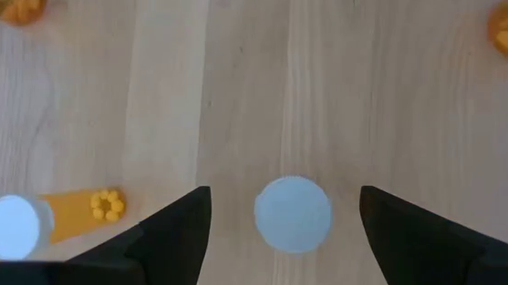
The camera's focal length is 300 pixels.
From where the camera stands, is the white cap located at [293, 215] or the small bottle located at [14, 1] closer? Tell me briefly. Closer: the white cap
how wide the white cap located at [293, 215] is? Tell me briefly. The white cap located at [293, 215]: about 0.025 metres.
